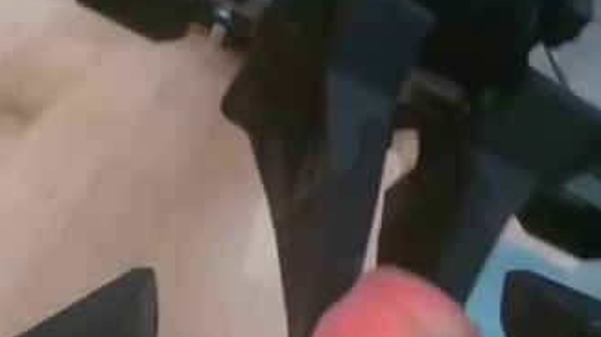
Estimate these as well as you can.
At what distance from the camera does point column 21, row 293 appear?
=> About 25.8 centimetres.
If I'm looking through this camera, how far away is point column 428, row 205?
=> About 15.6 centimetres.
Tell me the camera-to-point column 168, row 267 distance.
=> About 30.4 centimetres.
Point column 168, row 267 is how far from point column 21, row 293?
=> About 7.3 centimetres.
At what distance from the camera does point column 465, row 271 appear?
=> About 14.2 centimetres.
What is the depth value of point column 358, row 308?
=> About 11.3 centimetres.
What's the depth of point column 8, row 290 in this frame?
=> About 25.7 centimetres.
